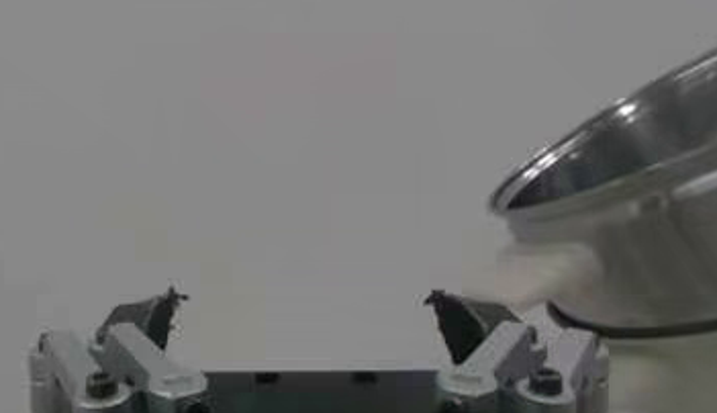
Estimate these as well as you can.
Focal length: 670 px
Estimate depth: the spot at pixel (182, 221). Round it. Answer: ~60 centimeters
Estimate depth: the spot at pixel (658, 43). Round it. Answer: ~74 centimeters
Estimate depth: the spot at pixel (309, 39). Round it. Answer: ~63 centimeters
Estimate depth: the spot at pixel (23, 182). Round it. Answer: ~56 centimeters
Estimate depth: the spot at pixel (68, 256). Round it. Answer: ~57 centimeters
Estimate depth: the spot at pixel (715, 60). Round it. Answer: ~51 centimeters
